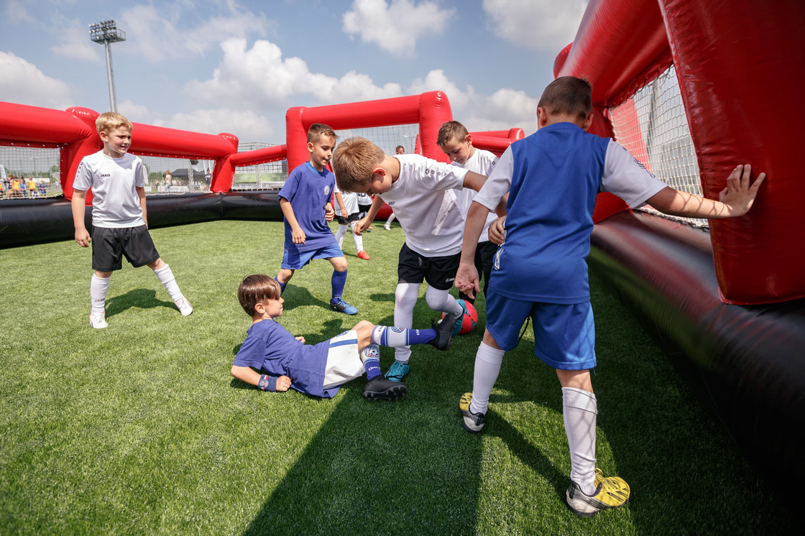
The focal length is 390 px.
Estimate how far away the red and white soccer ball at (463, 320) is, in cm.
322.9
